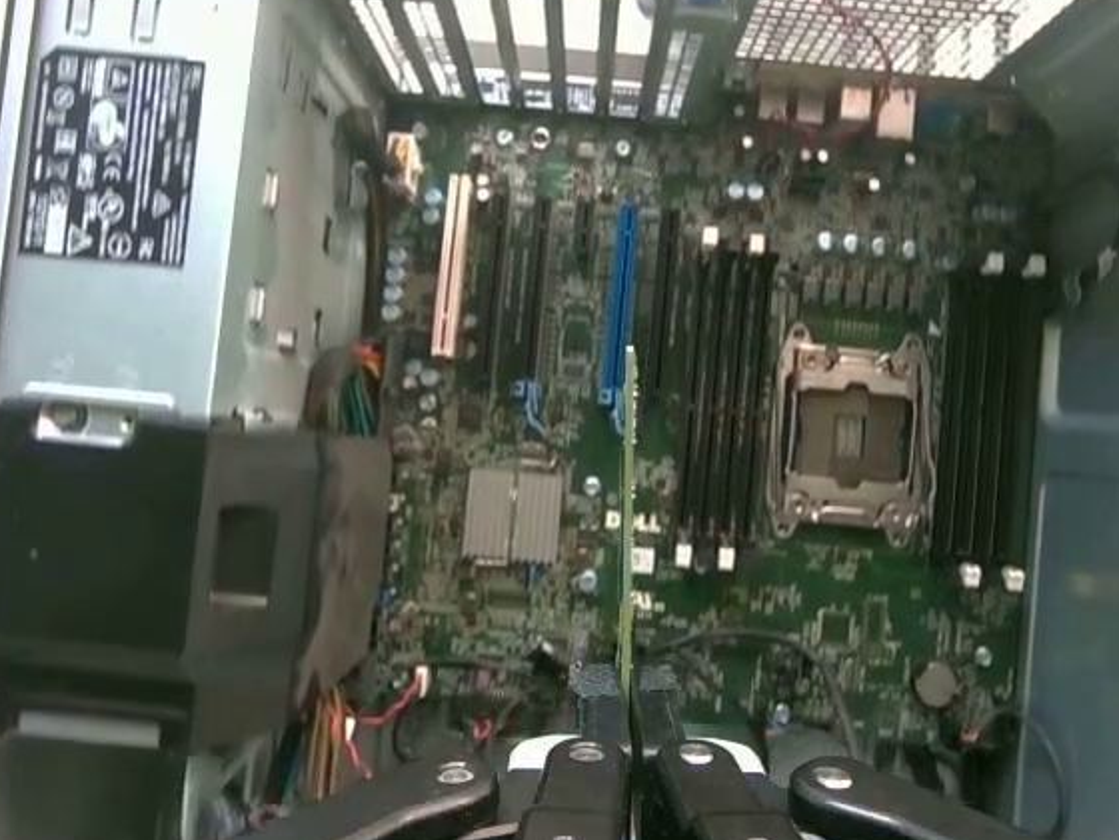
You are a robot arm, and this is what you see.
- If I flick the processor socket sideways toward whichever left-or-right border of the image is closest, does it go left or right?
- right
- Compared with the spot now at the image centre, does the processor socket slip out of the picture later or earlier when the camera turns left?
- earlier
